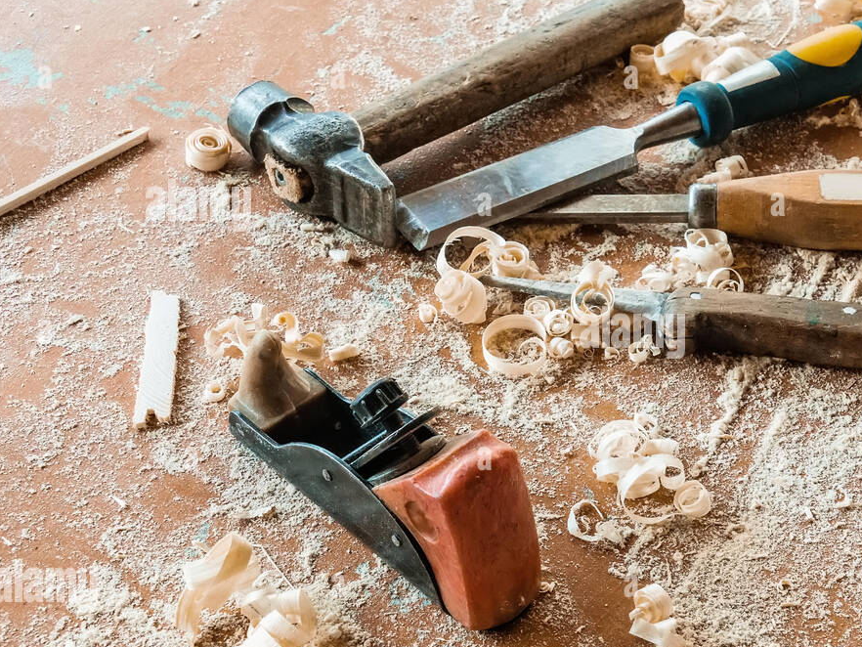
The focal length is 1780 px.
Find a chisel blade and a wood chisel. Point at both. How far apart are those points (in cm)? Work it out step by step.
Chisel blade: at (535, 177), depth ≈ 80.5 cm
Wood chisel: at (688, 118), depth ≈ 82.4 cm
Offset in the image plane ≈ 7.6 cm
Depth offset = 82.4 - 80.5 = 1.9 cm
Total distance = √(offset in the image plane² + depth offset²) = √(7.6² + 1.9²) = 7.8 cm
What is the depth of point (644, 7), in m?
0.89
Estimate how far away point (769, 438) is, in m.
0.72
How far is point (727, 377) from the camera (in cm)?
73.9
